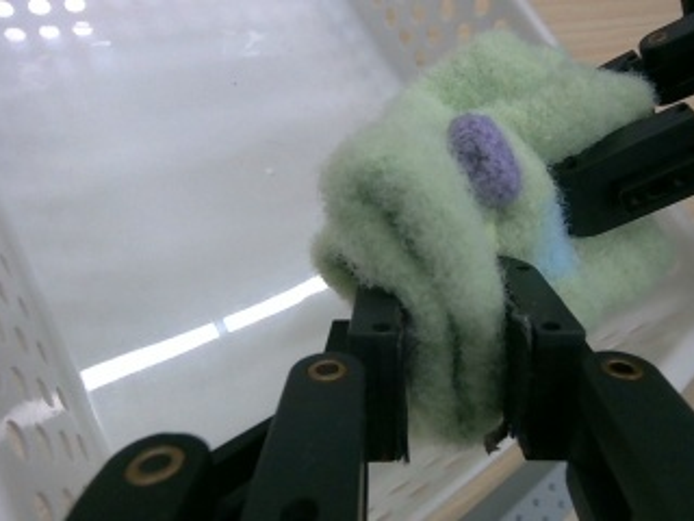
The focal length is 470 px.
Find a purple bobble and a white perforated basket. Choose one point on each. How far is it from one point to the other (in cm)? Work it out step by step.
Purple bobble: pixel (482, 153), depth ~ 8.4 cm
White perforated basket: pixel (152, 113), depth ~ 20.2 cm
Gap in the image plane ~ 13.1 cm
Depth gap = 20.2 - 8.4 = 11.8 cm
Distance = sqrt(gap in the image plane**2 + depth gap**2) = sqrt(13.1**2 + 11.8**2) = 17.6 cm
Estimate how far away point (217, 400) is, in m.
0.17
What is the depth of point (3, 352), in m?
0.11
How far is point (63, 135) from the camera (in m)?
0.18
